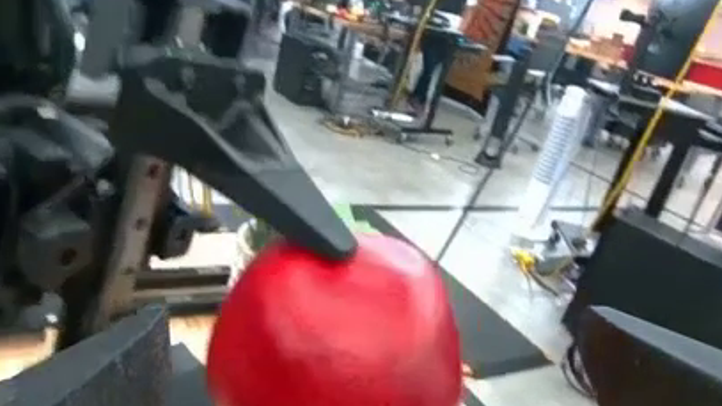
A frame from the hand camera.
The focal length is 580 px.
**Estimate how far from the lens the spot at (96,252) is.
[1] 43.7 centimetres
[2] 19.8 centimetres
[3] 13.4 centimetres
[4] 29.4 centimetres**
2

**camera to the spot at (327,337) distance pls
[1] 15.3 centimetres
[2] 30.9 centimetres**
1

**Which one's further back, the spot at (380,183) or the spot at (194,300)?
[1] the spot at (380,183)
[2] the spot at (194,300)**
1

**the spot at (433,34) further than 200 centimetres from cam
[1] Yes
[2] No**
1

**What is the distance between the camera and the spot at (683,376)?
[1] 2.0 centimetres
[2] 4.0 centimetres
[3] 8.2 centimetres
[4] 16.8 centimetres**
3

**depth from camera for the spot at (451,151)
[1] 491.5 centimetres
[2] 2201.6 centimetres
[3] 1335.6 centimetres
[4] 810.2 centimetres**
1

